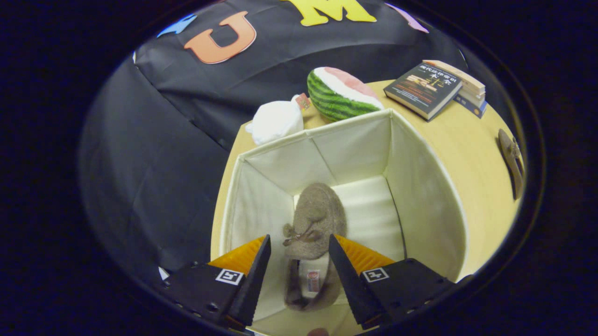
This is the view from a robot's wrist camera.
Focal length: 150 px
What's the additional depth of the white plush at (275, 122) compared with the watermelon plush at (338, 95)?
5.7 centimetres
How far does the camera sit from the spot at pixel (287, 142)?
17.8 centimetres
What is the distance between the camera and the box at (420, 196)?
11.5 centimetres
Would the spot at pixel (416, 188) be farther from the viewpoint than the spot at pixel (233, 187)?
No
Please report the distance between the lens and the spot at pixel (245, 258).
9.3 centimetres
Tell me the distance from the viewpoint to the spot at pixel (273, 117).
33.2 centimetres
